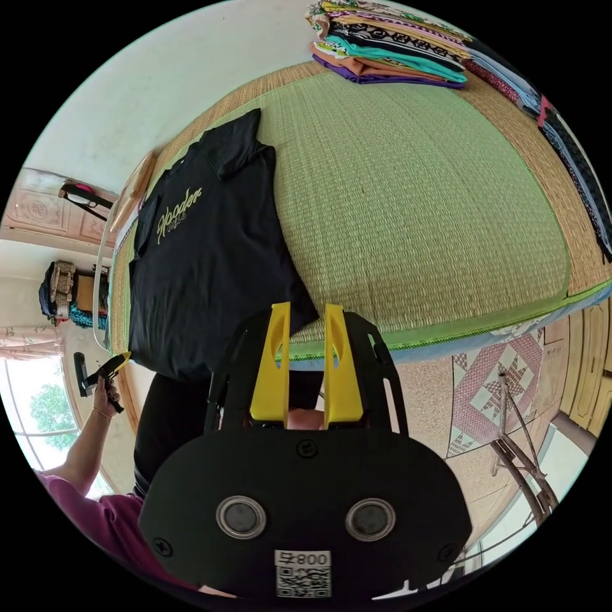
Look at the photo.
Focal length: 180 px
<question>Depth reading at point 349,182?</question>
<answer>about 19.8 centimeters</answer>
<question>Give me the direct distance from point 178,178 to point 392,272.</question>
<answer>about 62.4 centimeters</answer>
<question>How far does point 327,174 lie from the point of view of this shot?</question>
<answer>about 20.8 centimeters</answer>
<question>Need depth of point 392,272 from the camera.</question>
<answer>about 17.6 centimeters</answer>
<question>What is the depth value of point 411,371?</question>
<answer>about 60.7 centimeters</answer>
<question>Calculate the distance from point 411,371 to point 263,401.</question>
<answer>about 72.1 centimeters</answer>
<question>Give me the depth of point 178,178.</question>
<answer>about 36.1 centimeters</answer>
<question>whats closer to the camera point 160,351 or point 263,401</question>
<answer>point 263,401</answer>
